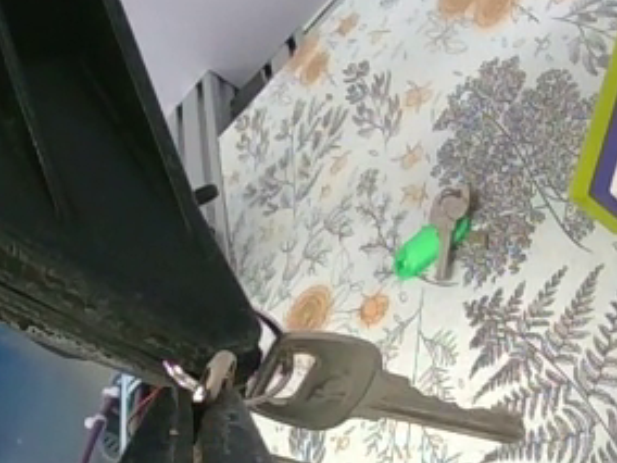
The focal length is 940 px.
how much further back is the spot at (x=164, y=185) compared to the spot at (x=237, y=442)
A: 35 mm B: 57 mm

B

Compared with the spot at (x=418, y=188), is the spot at (x=222, y=431) closer to the camera?
A: Yes B: No

A

What depth does the camera see the spot at (x=479, y=455) at?
A: 1604 mm B: 3242 mm C: 794 mm D: 393 mm

D

what depth is the spot at (x=413, y=11) at
A: 294 mm B: 1293 mm C: 140 mm D: 616 mm

D

distance camera the spot at (x=51, y=311)
A: 639 mm B: 154 mm C: 76 mm D: 314 mm

B

Please determine how far apart the spot at (x=164, y=185) and the spot at (x=51, y=311) are.
A: 32 mm B: 64 mm

A

